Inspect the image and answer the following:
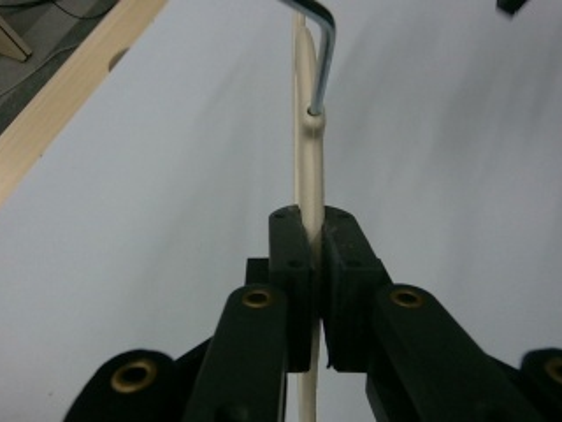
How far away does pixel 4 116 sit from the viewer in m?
1.408

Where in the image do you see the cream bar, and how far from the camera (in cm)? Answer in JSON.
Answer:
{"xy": [308, 167], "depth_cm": 10.5}

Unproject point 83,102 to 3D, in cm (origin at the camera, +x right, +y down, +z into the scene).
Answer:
(-22.8, -12.4, 43.5)

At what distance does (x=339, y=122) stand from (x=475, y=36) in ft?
0.514

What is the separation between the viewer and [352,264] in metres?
0.081

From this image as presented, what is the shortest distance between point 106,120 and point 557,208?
406 millimetres

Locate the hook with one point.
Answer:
(325,62)

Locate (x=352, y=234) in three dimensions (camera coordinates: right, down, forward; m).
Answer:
(0.017, 0.006, 0.094)

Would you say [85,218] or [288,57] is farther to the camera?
[288,57]

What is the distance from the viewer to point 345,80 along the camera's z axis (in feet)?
1.176

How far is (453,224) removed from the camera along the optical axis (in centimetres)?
28.3

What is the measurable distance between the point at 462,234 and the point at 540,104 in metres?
0.138

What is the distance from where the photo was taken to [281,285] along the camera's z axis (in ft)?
0.263

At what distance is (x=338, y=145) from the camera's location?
32.8 cm

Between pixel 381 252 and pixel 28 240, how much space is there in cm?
30.6

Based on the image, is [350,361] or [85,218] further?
[85,218]

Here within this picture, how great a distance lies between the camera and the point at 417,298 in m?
0.073

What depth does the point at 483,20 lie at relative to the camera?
36.3 cm

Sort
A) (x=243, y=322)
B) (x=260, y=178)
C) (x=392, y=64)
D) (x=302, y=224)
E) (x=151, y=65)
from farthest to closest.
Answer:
(x=151, y=65), (x=392, y=64), (x=260, y=178), (x=302, y=224), (x=243, y=322)
